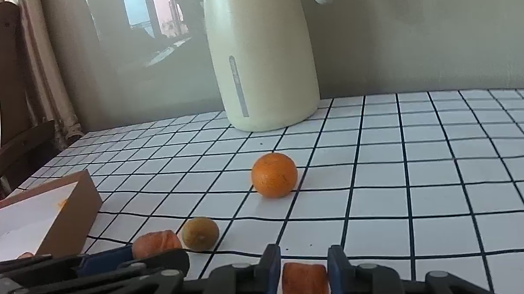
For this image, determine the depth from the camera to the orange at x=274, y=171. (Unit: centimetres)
26.4 centimetres

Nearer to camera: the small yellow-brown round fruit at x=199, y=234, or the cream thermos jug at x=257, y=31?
The small yellow-brown round fruit

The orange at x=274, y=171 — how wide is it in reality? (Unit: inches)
1.5 inches

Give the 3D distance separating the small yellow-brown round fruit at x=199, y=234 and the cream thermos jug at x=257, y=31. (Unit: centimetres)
24.4 centimetres

